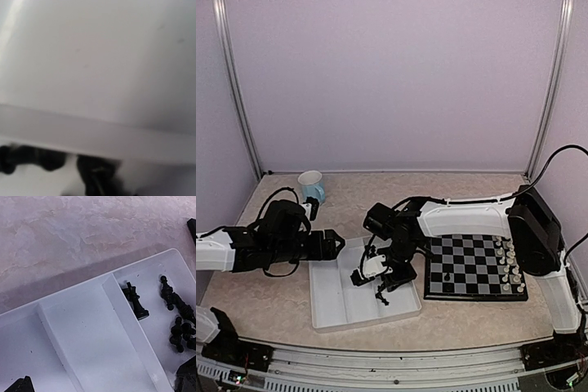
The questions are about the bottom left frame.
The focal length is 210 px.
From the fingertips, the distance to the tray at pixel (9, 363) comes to thirteen centimetres.
